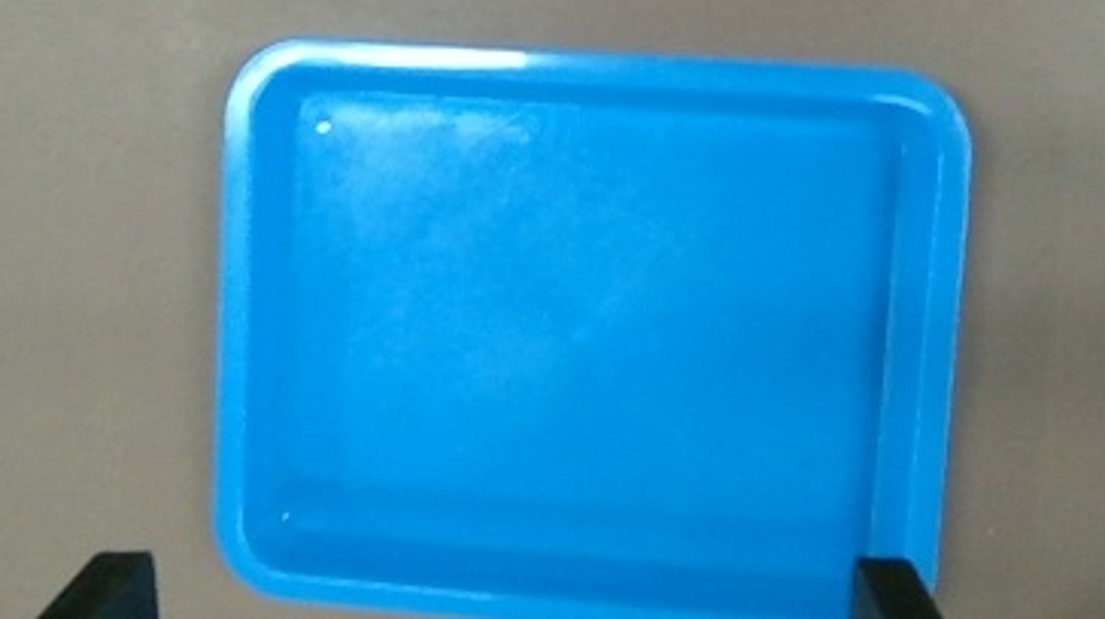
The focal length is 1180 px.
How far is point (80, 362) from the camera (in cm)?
58.2
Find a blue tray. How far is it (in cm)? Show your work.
Pixel: (584, 332)
Endpoints: (219, 318), (952, 367)
Apparent size = √((952 − 219)² + (367 − 318)²) = 735 px
Actual size ≈ 33.4 cm
Depth = focal length × actual size ÷ apparent size = 1180 × 33.4 ÷ 735 = 53.6 cm
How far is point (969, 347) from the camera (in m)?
0.55
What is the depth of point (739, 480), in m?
0.56
